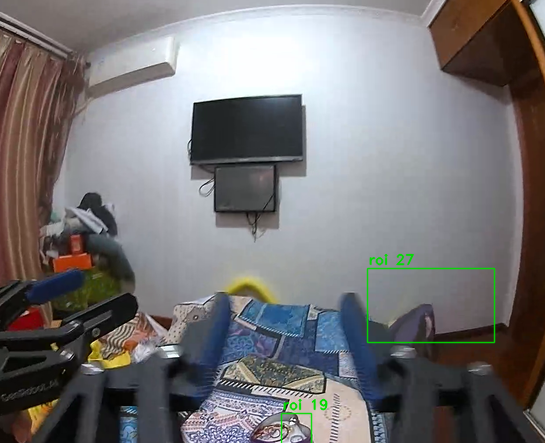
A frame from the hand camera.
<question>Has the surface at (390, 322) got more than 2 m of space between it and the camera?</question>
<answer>No.</answer>
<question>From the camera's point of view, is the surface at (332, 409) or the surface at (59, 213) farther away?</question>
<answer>The surface at (59, 213).</answer>
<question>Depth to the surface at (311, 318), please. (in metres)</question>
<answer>1.01 m.</answer>
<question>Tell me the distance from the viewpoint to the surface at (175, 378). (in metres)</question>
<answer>0.06 m from the camera.</answer>
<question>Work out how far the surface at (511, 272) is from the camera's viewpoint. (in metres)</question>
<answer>The surface at (511, 272) sits about 1.49 m away.</answer>
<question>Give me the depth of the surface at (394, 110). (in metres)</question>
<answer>Its depth is about 1.58 m.</answer>
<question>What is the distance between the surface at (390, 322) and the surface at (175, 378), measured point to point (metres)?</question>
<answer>roughly 1.88 m</answer>
